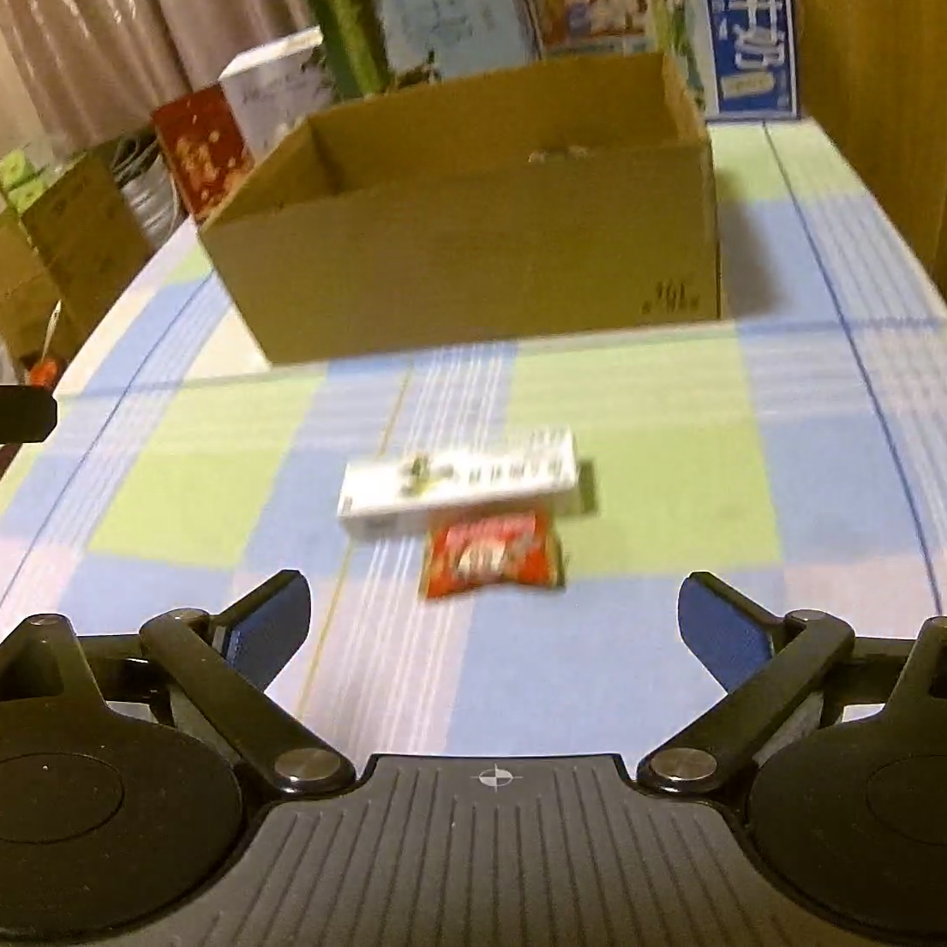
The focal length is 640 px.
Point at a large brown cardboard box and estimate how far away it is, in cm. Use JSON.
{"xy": [546, 198], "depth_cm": 35.2}
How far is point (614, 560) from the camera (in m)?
0.305
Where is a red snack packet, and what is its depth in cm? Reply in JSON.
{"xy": [507, 546], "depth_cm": 30.5}
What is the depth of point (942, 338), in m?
0.348
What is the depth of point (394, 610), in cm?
31.2
